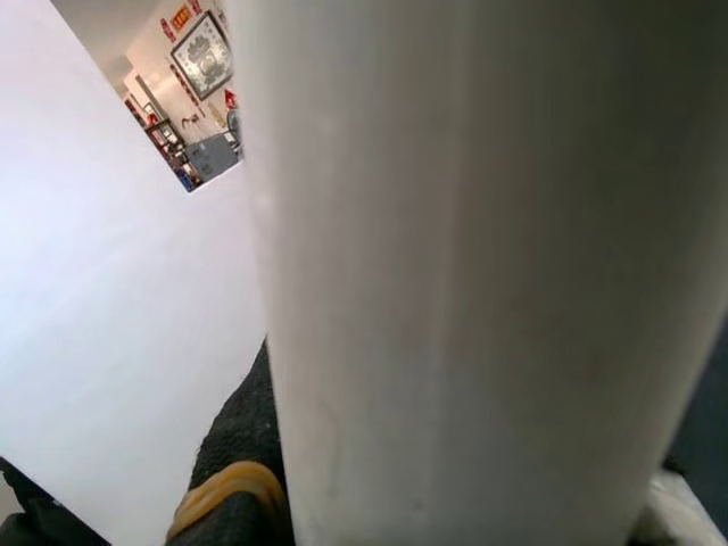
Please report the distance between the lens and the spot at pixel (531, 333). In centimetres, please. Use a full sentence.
Along the camera's viewing axis, the spot at pixel (531, 333) is 5.0 centimetres out.
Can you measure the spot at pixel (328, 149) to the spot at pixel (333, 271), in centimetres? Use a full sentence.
The Euclidean distance from the spot at pixel (328, 149) to the spot at pixel (333, 271) measures 1.3 centimetres.
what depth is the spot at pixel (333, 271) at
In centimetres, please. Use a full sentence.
Looking through the camera, the spot at pixel (333, 271) is about 5.2 centimetres away.
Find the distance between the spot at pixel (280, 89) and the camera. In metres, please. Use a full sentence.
The spot at pixel (280, 89) appears at a camera distance of 0.048 metres.
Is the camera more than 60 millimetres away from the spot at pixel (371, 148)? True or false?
false
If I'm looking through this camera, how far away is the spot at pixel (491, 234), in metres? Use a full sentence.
The spot at pixel (491, 234) appears at a camera distance of 0.046 metres.
